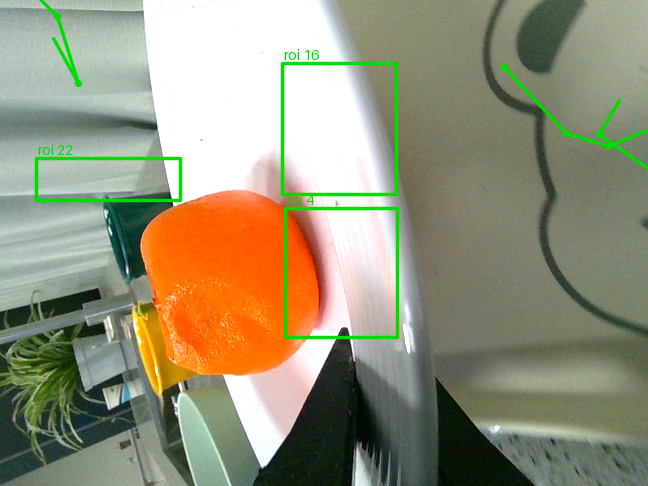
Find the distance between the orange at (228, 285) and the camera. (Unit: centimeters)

12.6

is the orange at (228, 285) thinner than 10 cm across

Yes.

